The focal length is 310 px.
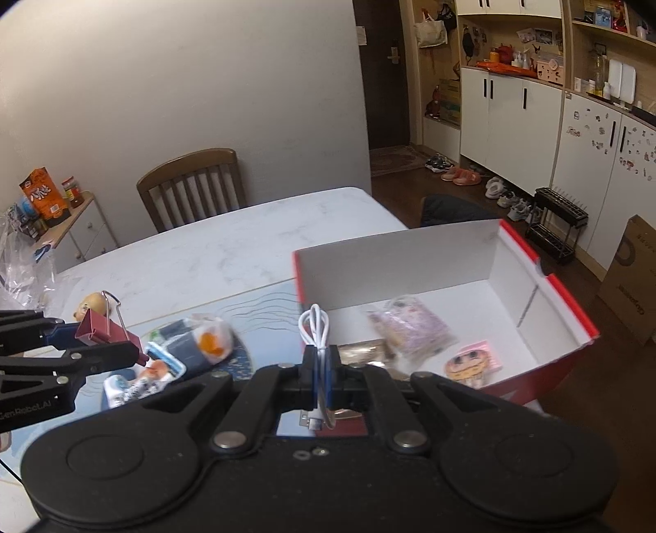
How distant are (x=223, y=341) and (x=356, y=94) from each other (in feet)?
3.997

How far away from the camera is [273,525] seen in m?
0.034

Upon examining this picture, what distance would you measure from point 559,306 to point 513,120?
2.033 meters

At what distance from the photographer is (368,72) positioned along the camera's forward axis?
2420 mm

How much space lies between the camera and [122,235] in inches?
48.72

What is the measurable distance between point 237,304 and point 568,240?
6.453ft

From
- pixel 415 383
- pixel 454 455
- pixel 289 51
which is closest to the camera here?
pixel 454 455

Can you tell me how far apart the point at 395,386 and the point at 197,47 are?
1311 mm

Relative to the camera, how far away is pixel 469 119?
2.025 metres

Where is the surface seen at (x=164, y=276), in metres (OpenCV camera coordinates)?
(-0.309, -0.008, 0.541)

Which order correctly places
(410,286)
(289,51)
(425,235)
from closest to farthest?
(425,235) → (410,286) → (289,51)

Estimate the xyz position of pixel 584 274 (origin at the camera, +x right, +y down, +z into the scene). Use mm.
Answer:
(1571, -34, 1324)

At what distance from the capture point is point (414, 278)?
40.2cm

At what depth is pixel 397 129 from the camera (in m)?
2.872

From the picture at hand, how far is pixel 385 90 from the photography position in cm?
257.6

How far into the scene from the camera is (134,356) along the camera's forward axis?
164 millimetres

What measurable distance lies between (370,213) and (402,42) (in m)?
2.847

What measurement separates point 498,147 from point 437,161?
0.683 metres

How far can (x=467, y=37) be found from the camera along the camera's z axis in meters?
1.641

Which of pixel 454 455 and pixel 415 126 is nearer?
pixel 454 455

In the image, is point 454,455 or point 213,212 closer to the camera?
point 454,455

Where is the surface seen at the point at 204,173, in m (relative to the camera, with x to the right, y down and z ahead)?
(-0.509, -0.459, 1.193)

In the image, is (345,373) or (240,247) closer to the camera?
(345,373)
